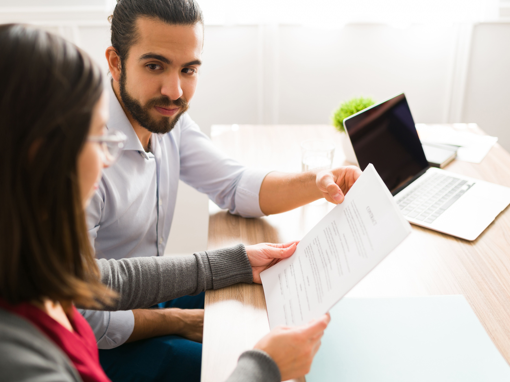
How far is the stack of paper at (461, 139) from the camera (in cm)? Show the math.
Opposite edges: (415, 124), (493, 144)
Real size ≈ 27.4 cm
Size in the image = sqrt((493 - 415)^2 + (144 - 124)^2) = 81 px
Focal length ≈ 450 px
Depth = focal length * real size / size in the image = 450 * 27.4 / 81 = 152.2 cm
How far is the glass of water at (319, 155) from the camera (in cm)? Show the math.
Opposite edges: (301, 147), (335, 147)
Real size ≈ 9.1 cm
Size in the image = 335 - 301 = 34 px
Depth = focal length * real size / size in the image = 450 * 9.1 / 34 = 120.4 cm
